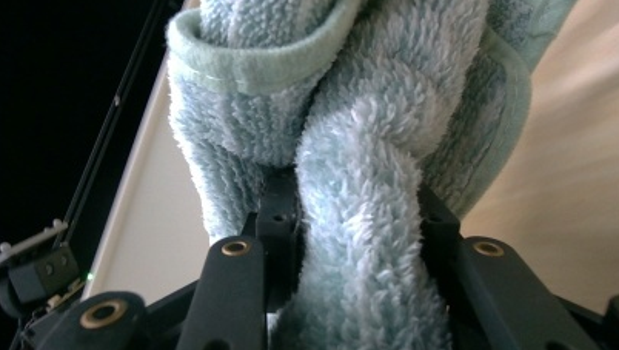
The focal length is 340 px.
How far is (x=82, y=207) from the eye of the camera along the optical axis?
3.338 ft

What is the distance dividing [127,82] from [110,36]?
0.542 ft

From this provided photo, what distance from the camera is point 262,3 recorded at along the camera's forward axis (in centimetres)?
6.6

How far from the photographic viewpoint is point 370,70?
0.246 feet

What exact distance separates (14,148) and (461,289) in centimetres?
123.7

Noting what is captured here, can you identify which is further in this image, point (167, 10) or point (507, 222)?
point (167, 10)

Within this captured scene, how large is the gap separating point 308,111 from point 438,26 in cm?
3.5

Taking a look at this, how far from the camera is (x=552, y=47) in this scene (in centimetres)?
13.8

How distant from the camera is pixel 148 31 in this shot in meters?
1.189

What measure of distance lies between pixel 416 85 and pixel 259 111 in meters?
0.035

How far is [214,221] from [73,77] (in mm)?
1238

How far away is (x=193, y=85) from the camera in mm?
72

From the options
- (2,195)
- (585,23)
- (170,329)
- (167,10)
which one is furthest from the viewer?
(167,10)

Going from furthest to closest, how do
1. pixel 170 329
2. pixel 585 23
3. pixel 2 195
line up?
pixel 2 195, pixel 585 23, pixel 170 329

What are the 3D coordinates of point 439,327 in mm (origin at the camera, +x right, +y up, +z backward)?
(25, -29, -64)

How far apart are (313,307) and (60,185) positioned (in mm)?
1190

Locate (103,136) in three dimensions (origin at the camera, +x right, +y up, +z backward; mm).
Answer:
(-659, 124, -1071)

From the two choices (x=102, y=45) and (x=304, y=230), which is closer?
(x=304, y=230)

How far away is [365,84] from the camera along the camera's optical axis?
74 mm

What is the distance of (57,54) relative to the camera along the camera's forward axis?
3.384 feet

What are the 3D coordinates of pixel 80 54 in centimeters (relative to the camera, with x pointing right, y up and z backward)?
(-73.4, 38.6, -106.9)

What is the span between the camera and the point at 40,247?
0.937ft

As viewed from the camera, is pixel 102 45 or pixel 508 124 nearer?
pixel 508 124
